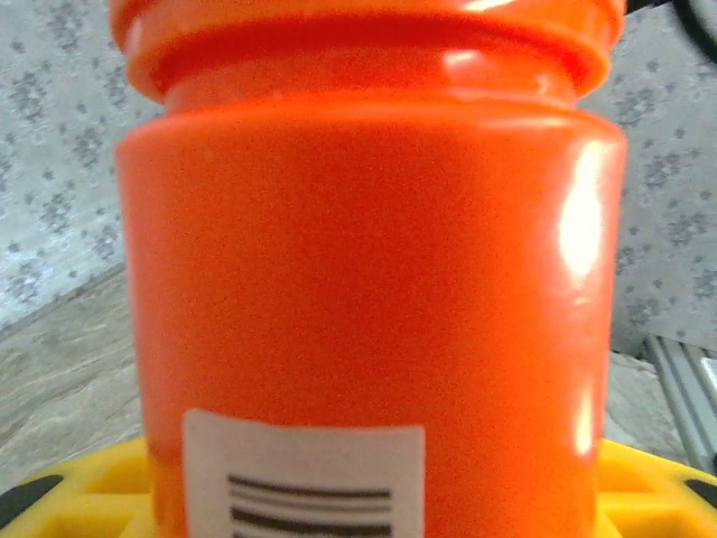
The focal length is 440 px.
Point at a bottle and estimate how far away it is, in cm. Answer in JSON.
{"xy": [370, 257], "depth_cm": 4.2}
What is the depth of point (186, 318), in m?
0.046
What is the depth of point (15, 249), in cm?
47.3
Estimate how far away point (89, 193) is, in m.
0.545
